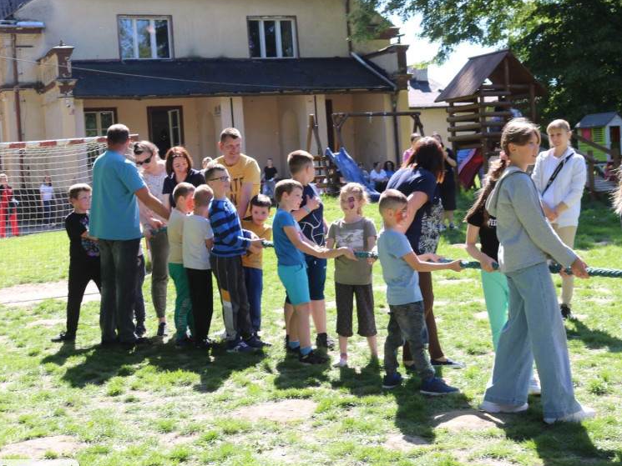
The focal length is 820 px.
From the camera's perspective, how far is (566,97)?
24.4 metres

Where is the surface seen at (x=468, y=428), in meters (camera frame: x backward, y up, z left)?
(-5.04, -1.20, -0.97)

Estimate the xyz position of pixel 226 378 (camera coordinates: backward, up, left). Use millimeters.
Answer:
(-6676, -1166, 676)

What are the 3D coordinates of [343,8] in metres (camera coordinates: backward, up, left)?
(-30.51, 8.38, -1.21)

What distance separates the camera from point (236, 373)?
6755mm

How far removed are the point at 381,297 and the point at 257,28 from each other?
21645 millimetres

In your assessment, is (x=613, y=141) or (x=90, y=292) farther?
(x=613, y=141)

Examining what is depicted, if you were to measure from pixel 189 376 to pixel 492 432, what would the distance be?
276cm

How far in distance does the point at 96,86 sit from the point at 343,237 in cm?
2072

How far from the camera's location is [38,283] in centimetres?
1301

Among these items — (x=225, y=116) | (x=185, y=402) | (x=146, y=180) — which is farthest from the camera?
(x=225, y=116)

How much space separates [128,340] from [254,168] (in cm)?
203

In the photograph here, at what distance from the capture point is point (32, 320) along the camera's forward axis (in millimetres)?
9877

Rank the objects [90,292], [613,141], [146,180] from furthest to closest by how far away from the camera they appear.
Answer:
[613,141] → [90,292] → [146,180]

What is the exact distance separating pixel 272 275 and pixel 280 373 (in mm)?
4910

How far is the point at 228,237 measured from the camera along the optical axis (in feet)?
23.9

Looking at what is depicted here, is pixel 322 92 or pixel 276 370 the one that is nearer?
pixel 276 370

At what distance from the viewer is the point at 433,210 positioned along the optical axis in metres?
6.27

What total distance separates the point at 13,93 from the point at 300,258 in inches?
913

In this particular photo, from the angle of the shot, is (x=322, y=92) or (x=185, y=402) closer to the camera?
(x=185, y=402)

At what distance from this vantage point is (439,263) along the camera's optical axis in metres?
5.53

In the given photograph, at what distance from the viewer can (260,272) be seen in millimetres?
7736

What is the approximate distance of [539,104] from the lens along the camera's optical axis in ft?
85.6
